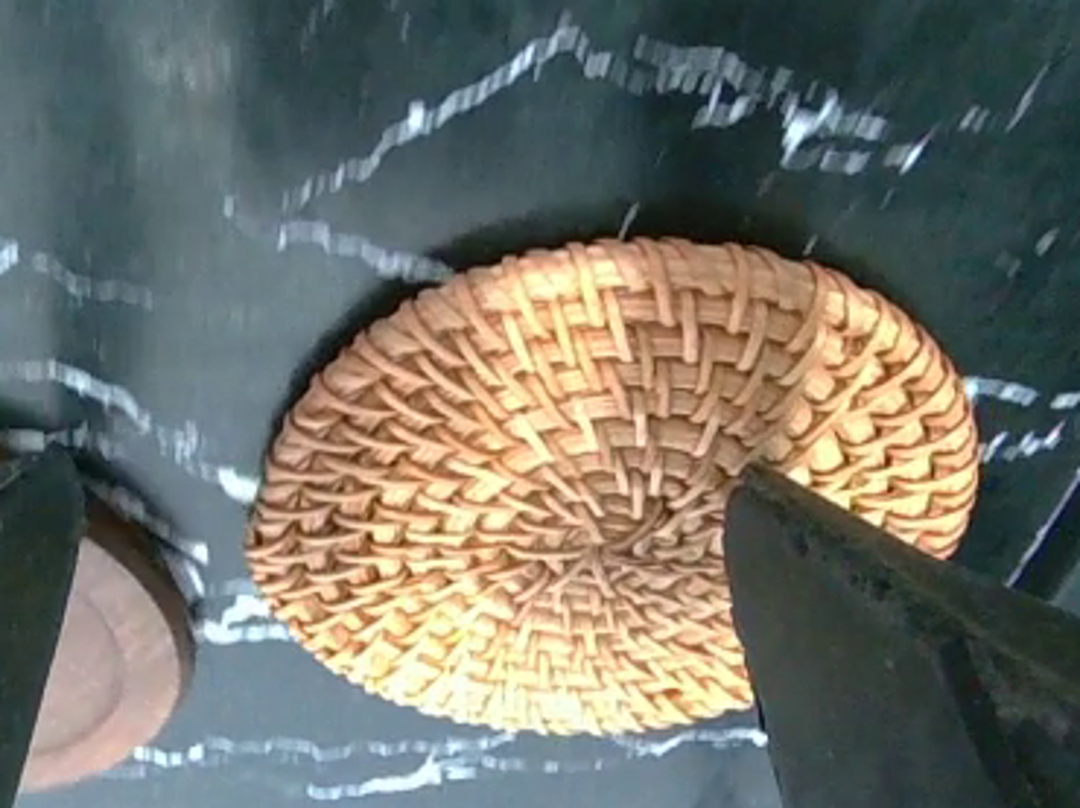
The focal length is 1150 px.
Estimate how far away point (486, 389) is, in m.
0.138
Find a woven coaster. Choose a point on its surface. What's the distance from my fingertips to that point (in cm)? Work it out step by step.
Where the fingertips would meet: pixel (393, 479), depth ≈ 14.9 cm
Woven coaster: pixel (483, 532), depth ≈ 15.0 cm
Ahead = object depth - fingertip depth = 15.0 - 14.9 = 0.1 cm
Right of the fingertips ≈ 1.2 cm
Down from the fingertips ≈ 0.7 cm
Straight-line distance = √(ahead² + right² + down²) = √(0.1² + 1.2² + 0.7²) = 1.4 cm
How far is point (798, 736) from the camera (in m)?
0.118
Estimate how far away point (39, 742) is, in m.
0.189
